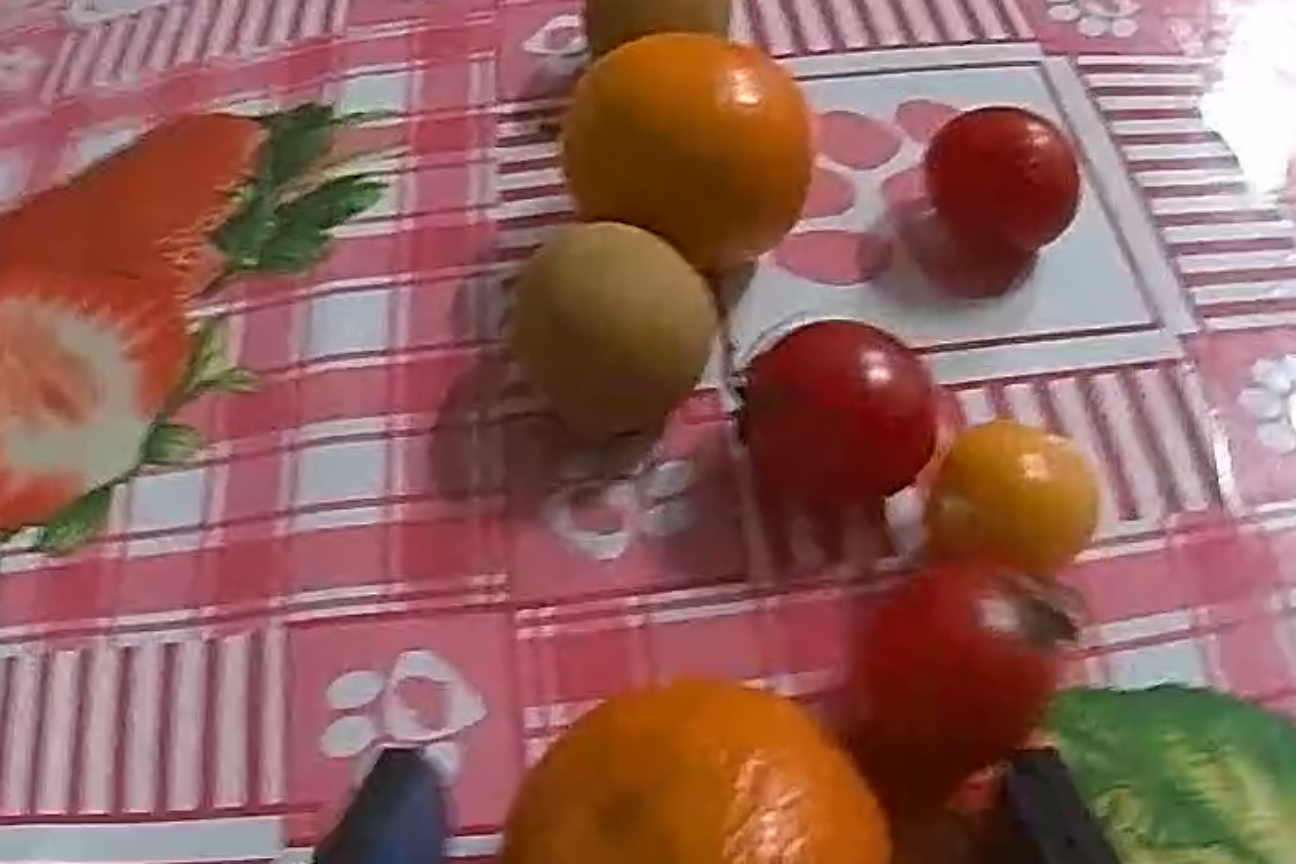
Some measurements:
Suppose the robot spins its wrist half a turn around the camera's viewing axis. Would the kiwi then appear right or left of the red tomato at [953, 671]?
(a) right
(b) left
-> a
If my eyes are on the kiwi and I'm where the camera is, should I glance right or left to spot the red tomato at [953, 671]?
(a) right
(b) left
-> a
